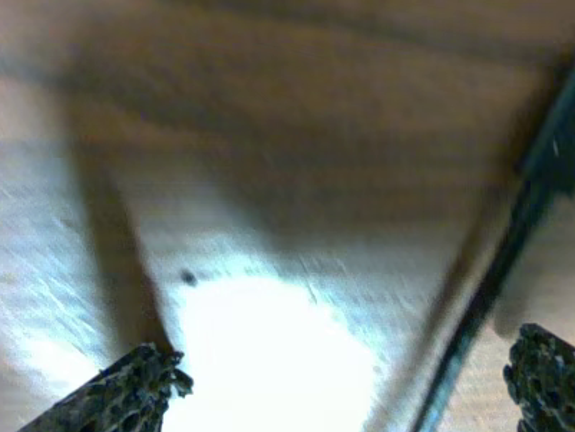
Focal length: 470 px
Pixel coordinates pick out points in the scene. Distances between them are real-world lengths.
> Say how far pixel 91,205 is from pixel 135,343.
3.0 cm.
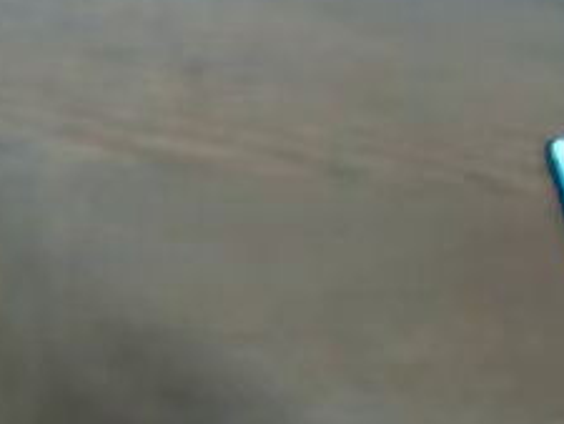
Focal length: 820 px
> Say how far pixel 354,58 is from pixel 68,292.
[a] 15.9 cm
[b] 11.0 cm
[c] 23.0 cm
[c]
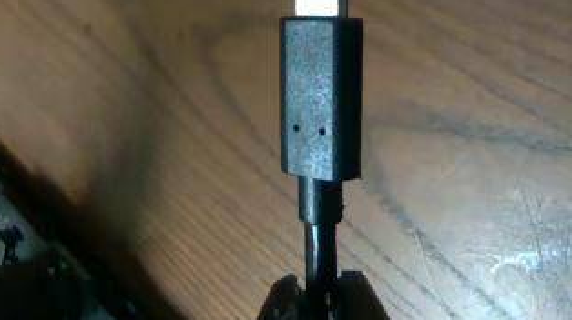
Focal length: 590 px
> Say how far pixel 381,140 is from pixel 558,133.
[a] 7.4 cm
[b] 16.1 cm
[a]
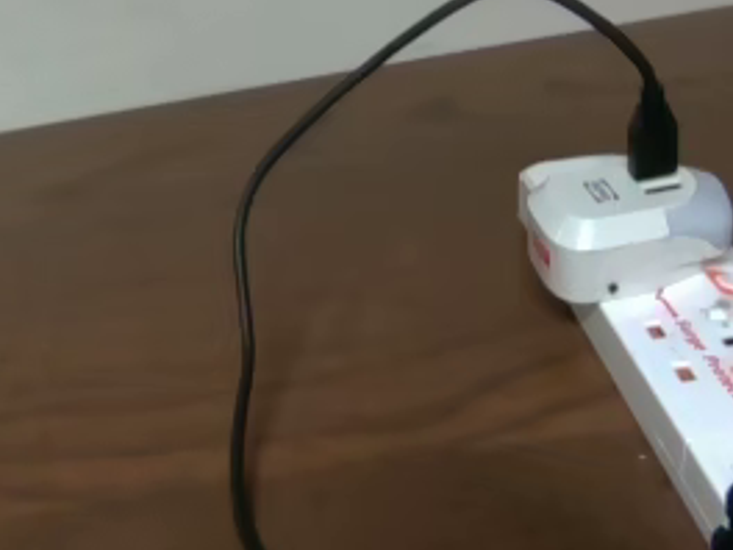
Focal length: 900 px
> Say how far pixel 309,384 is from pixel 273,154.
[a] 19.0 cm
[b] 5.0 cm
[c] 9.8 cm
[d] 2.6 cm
[a]
